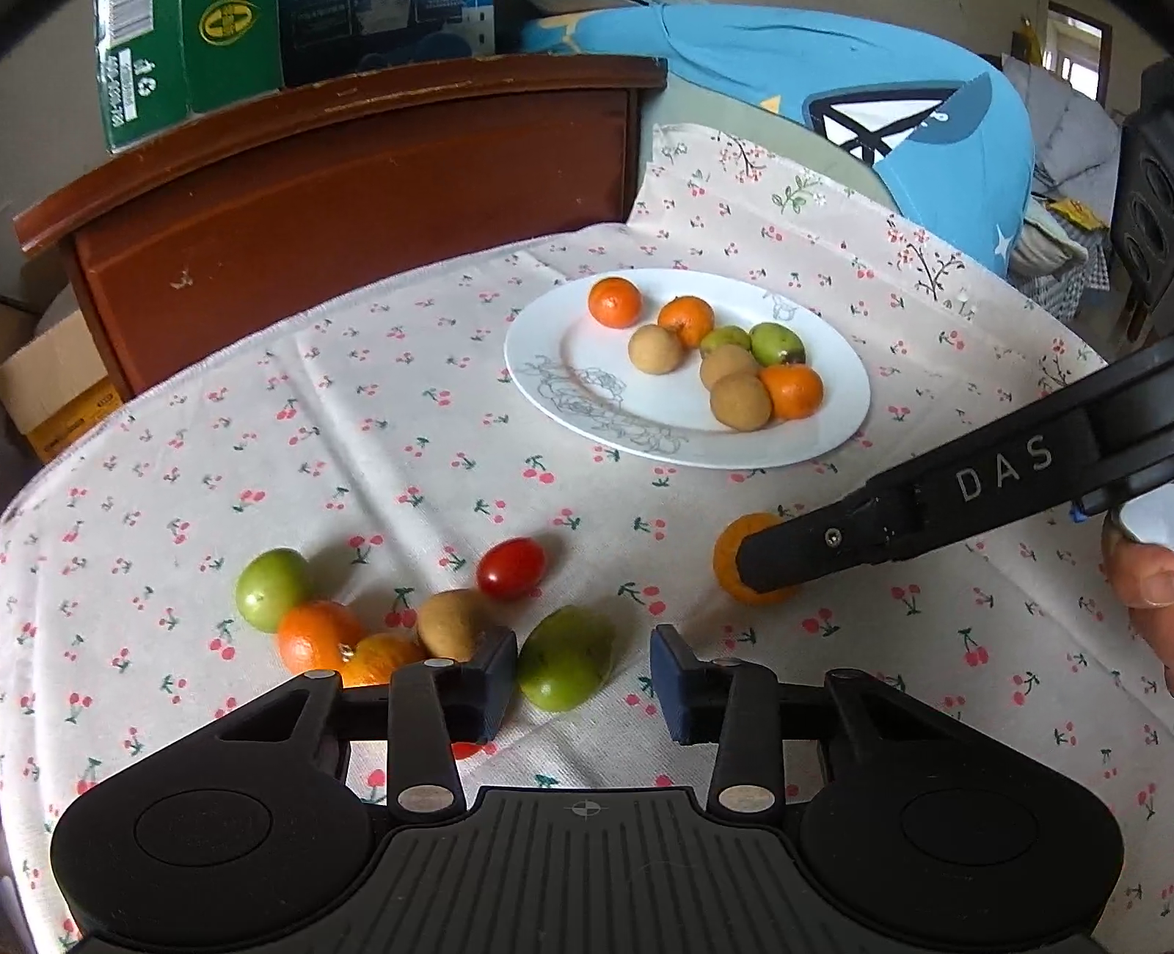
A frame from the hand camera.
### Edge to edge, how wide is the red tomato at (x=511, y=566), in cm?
Best guess: 2.7 centimetres.

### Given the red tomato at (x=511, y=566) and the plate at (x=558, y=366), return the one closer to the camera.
Going with the red tomato.

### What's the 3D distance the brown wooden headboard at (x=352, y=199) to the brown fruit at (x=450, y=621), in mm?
Close to 299 millimetres.

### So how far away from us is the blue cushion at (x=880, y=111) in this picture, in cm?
Its depth is about 24.8 centimetres.

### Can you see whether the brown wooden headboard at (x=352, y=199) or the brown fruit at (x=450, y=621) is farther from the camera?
That would be the brown wooden headboard.

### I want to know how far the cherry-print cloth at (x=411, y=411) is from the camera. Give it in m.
0.267 metres or so.

